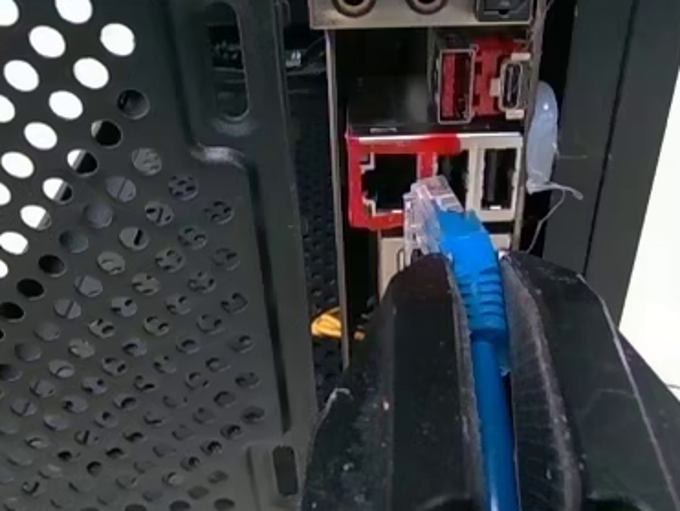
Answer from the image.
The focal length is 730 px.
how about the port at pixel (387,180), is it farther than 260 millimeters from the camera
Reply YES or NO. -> NO.
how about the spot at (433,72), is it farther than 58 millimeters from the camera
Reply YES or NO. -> YES.
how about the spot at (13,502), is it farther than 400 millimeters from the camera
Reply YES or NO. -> NO.
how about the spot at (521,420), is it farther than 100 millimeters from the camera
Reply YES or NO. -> NO.
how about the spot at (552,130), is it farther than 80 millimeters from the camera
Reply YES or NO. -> YES.
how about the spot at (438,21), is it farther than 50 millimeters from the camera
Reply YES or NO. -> YES.
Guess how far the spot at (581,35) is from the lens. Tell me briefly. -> 121 millimeters or so.
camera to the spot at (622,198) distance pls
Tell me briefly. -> It's roughly 142 millimeters from the lens.
